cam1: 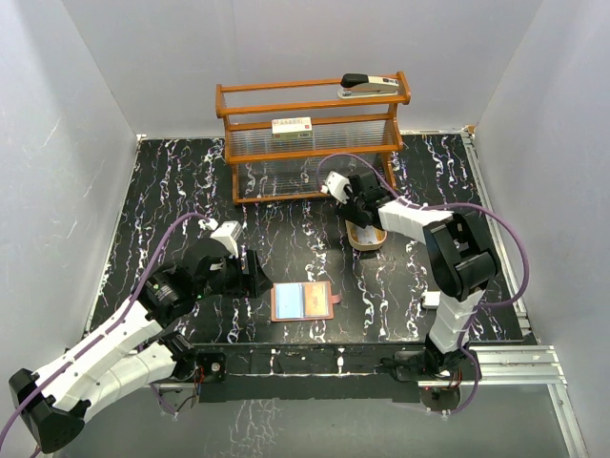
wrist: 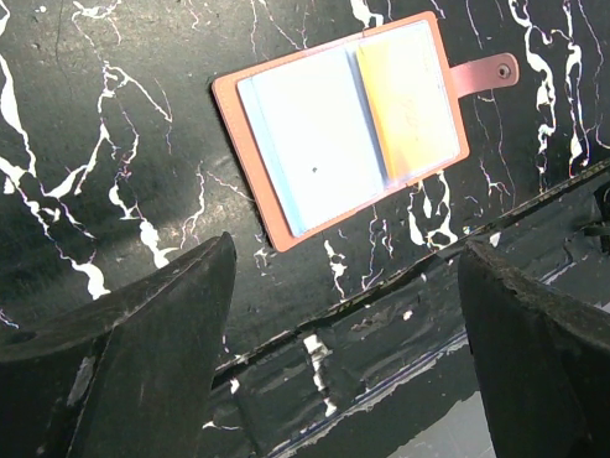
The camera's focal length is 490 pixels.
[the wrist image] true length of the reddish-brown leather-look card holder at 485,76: 7.3 in
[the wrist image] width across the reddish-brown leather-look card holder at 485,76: 4.0 in
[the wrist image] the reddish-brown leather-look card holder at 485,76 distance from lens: 13.1 in
